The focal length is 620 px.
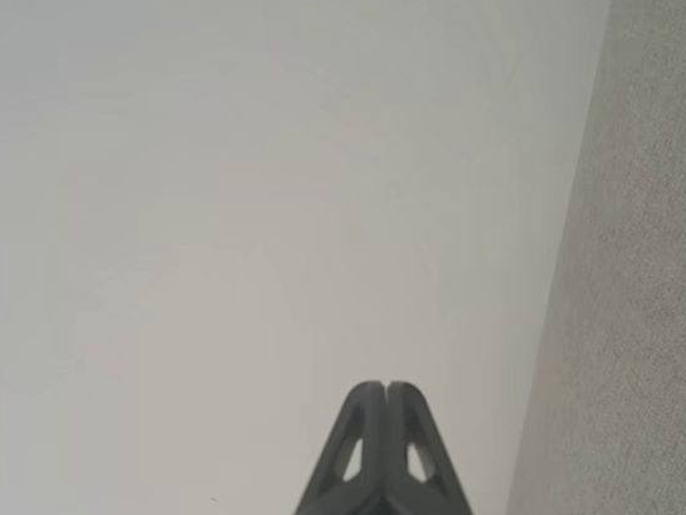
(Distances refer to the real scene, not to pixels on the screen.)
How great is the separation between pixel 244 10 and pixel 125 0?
92 millimetres

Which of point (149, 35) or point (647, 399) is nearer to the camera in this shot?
point (647, 399)

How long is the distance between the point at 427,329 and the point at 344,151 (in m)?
0.193

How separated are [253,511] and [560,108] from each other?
1.758 ft

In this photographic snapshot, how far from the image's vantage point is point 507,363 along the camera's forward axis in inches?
24.90

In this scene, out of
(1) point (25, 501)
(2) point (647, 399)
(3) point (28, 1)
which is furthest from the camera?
(1) point (25, 501)

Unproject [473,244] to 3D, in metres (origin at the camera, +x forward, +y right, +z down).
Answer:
(0.584, 0.124, -0.011)

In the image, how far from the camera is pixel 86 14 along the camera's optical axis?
502 mm

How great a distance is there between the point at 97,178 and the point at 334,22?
0.243 metres

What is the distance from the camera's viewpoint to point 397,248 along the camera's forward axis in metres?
0.581

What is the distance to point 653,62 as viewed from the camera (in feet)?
0.895

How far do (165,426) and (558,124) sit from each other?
1.618 ft

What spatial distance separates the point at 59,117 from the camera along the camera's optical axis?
1.740 feet

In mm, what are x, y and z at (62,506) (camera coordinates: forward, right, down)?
(697, -318, 282)

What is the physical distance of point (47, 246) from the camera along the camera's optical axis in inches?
22.61

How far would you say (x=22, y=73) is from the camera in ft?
1.687

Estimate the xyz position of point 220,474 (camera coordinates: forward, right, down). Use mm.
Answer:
(672, -134, 237)

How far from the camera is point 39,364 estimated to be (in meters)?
0.623

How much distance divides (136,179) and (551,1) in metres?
0.384

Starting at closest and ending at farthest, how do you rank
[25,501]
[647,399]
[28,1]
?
[647,399] → [28,1] → [25,501]

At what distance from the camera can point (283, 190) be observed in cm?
56.3

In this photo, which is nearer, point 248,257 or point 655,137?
point 655,137

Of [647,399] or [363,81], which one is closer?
[647,399]
